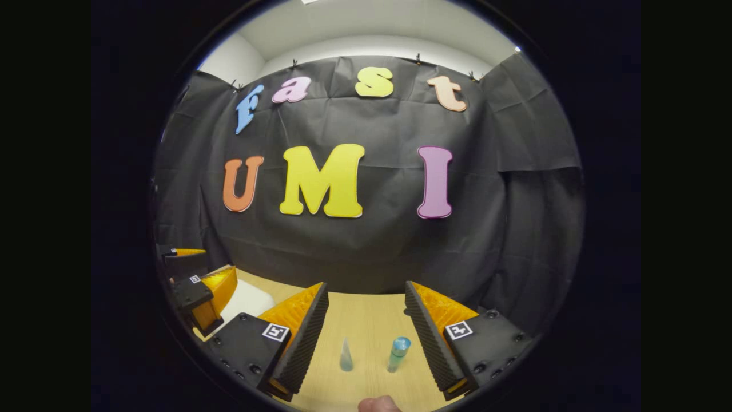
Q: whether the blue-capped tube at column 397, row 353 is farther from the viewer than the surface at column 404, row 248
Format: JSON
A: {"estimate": false}
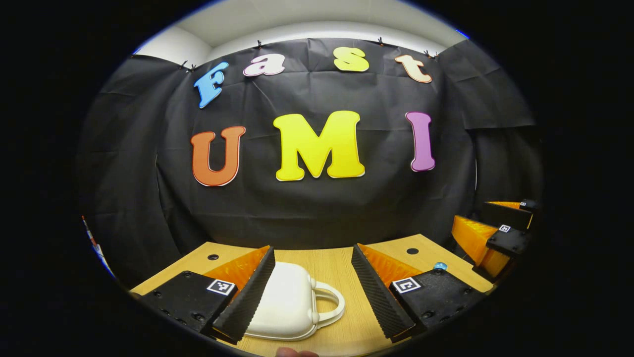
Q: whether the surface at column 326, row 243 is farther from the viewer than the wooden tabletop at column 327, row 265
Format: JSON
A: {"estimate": true}
